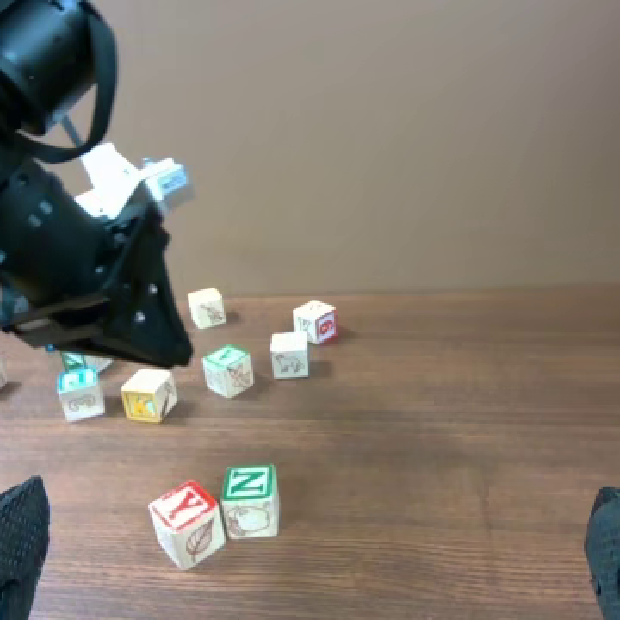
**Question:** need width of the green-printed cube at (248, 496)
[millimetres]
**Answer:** Just about 32 millimetres.

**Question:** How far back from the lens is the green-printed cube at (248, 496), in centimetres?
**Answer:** About 32.2 centimetres.

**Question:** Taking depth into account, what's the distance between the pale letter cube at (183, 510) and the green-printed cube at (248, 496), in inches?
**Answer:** approx 1.5 inches

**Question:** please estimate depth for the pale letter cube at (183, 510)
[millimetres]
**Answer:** Around 315 millimetres.

